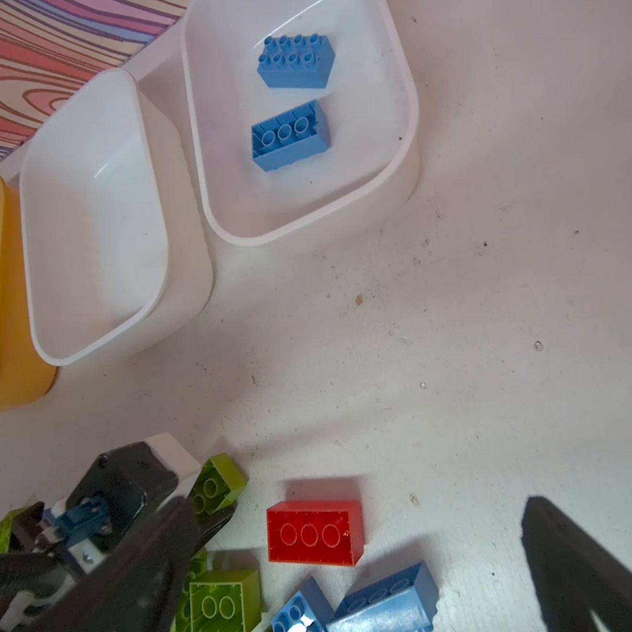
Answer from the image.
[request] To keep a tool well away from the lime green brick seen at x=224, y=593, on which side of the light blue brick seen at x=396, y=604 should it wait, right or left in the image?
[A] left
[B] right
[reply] [B]
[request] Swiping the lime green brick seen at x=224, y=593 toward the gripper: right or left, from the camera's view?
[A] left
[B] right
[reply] [B]
